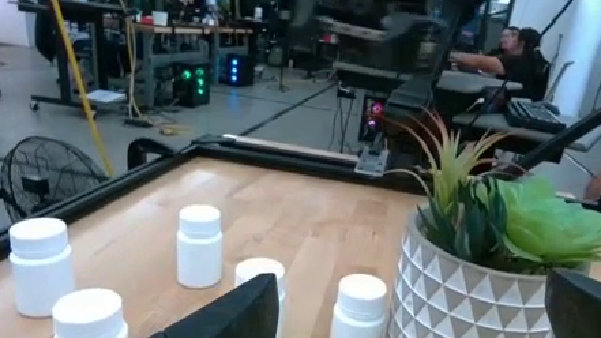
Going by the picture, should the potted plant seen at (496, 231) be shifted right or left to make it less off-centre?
left
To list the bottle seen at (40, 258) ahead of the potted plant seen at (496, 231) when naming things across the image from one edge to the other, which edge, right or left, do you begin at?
left
